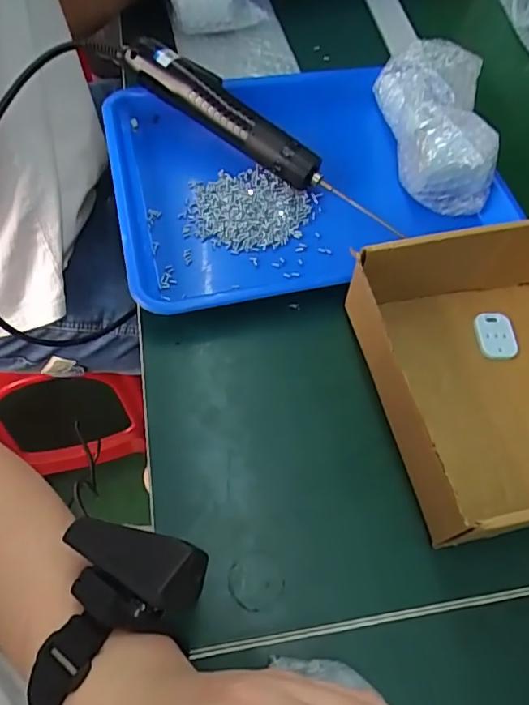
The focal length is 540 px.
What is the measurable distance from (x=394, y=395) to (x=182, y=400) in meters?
0.146

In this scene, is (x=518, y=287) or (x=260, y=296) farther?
(x=518, y=287)

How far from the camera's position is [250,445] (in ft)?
1.214

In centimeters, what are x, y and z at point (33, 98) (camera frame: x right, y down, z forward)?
(-21.7, -23.9, 50.5)

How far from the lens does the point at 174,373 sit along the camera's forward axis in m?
0.394

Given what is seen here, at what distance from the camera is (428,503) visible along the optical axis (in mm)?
341

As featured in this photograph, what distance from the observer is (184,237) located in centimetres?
45.7

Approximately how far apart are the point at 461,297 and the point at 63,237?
433 mm

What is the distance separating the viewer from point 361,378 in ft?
1.311

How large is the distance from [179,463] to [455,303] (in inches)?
9.94

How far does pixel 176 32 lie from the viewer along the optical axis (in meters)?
0.552

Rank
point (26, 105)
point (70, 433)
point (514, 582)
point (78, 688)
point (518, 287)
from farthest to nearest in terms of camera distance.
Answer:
1. point (70, 433)
2. point (26, 105)
3. point (518, 287)
4. point (514, 582)
5. point (78, 688)

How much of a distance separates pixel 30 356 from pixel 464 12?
863 mm

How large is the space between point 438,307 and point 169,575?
0.300 m

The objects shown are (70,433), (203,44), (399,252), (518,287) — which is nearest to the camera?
(399,252)

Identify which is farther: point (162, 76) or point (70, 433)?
point (70, 433)

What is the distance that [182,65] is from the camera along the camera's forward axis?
1.524ft

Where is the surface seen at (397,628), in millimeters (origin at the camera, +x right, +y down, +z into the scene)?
(80, 165, 322)

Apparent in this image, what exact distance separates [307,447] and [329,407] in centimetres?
3.5

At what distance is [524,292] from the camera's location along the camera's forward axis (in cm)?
45.3

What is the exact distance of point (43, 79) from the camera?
50.0cm

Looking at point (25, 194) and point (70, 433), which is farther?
point (70, 433)

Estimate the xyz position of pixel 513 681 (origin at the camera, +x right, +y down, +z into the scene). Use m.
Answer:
(0.149, 0.197, 0.322)
